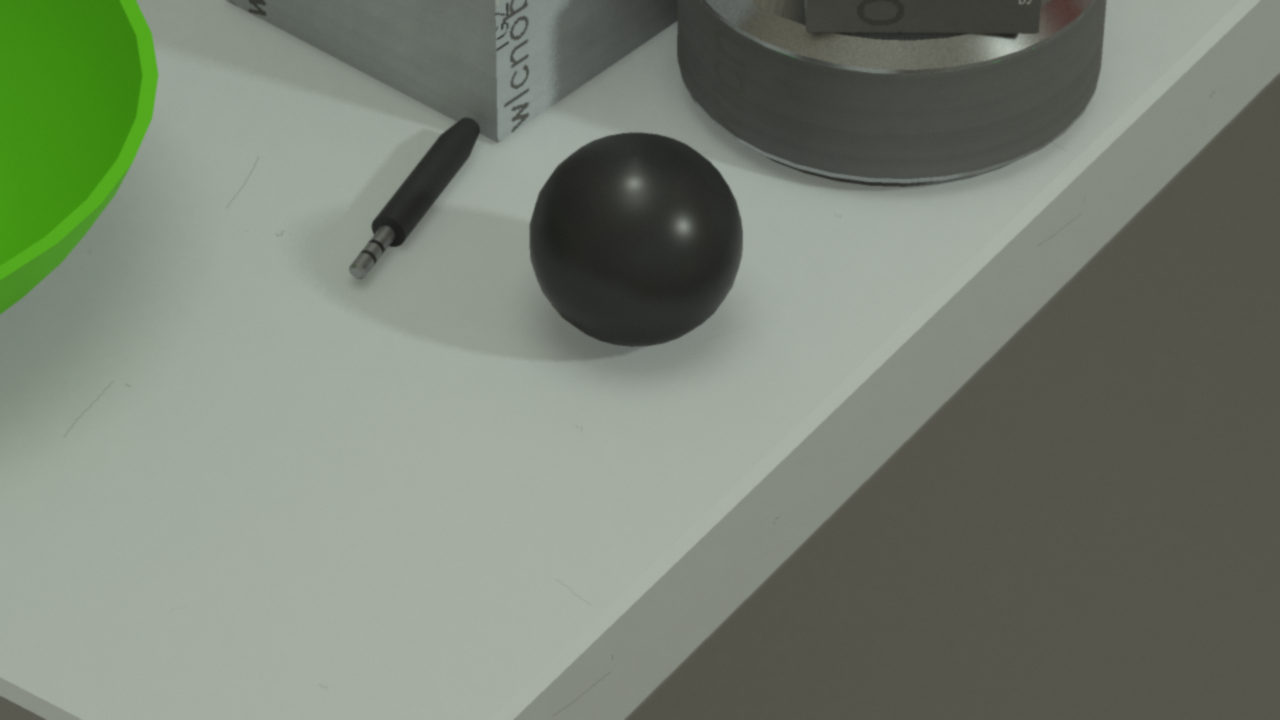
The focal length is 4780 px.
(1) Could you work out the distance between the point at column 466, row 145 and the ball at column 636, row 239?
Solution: approximately 3.0 inches
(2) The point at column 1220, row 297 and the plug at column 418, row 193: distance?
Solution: approximately 57.1 inches
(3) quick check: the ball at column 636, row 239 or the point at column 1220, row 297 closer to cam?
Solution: the ball at column 636, row 239
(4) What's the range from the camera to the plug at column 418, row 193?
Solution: approximately 36.2 inches
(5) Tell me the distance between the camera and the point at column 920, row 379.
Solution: approximately 35.9 inches
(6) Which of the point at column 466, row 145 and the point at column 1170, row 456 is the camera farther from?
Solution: the point at column 1170, row 456
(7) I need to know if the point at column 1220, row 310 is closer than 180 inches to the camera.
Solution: yep
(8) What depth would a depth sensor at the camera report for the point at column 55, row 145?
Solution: approximately 36.0 inches
